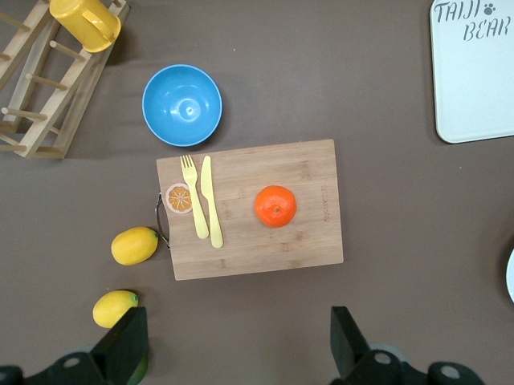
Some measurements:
(1) If the photo were rotated 180 degrees, would the orange seen at (177, 198) be to the right or left of the fruit seen at (275, 202)? Answer in JSON.
Solution: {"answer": "right"}
(2) If you trim the photo inward from its left edge, which gets cut off first, the orange seen at (177, 198) or the fruit seen at (275, 202)? Answer in JSON.
Solution: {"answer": "the orange"}
